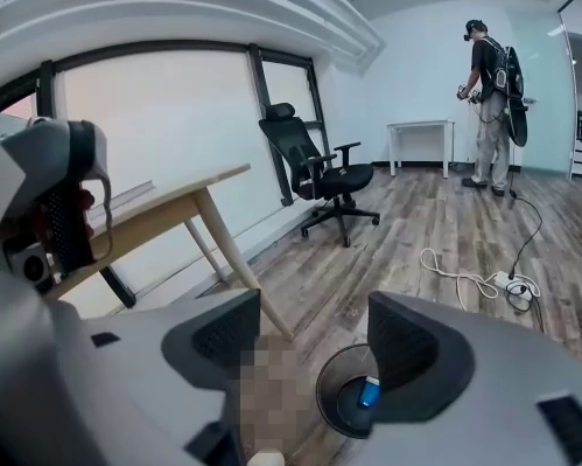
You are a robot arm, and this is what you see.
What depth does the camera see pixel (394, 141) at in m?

2.36 m

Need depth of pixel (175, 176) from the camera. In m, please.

1.19 m

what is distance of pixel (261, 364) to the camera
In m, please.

0.69 m

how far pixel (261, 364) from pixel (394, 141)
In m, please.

3.23 m

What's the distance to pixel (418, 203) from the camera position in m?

1.43 m

